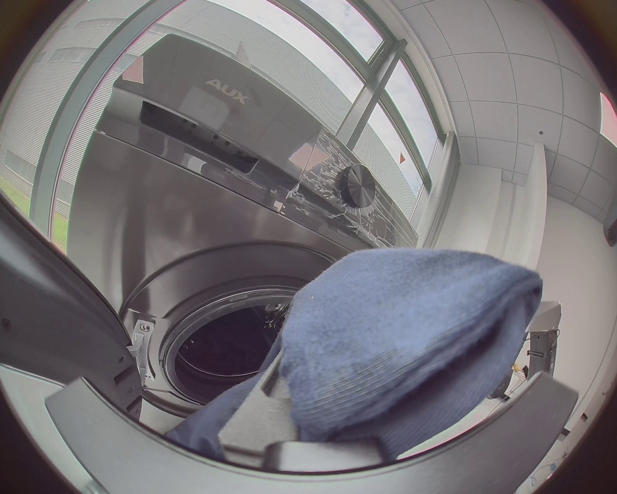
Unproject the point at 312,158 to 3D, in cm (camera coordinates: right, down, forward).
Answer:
(0.5, -9.5, 16.9)

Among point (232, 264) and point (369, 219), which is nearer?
point (232, 264)

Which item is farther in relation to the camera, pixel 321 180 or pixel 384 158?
pixel 384 158

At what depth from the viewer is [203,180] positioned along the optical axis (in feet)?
0.42

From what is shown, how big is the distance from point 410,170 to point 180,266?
2108mm

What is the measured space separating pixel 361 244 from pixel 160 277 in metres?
0.27

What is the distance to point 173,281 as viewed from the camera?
14.5 centimetres

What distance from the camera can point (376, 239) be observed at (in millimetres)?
266

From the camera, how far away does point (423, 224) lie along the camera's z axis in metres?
1.72

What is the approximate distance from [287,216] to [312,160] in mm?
67

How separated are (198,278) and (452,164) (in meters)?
2.88

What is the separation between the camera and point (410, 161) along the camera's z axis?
5.026 feet

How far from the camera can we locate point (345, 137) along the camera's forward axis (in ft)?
3.06

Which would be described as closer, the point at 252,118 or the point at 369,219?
the point at 252,118

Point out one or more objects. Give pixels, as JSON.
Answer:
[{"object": "shirt", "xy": [399, 334]}]

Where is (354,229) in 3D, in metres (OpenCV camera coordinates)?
(0.068, -0.023, 0.234)

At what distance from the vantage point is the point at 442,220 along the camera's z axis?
191.6 cm

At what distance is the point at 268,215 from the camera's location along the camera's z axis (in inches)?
6.73
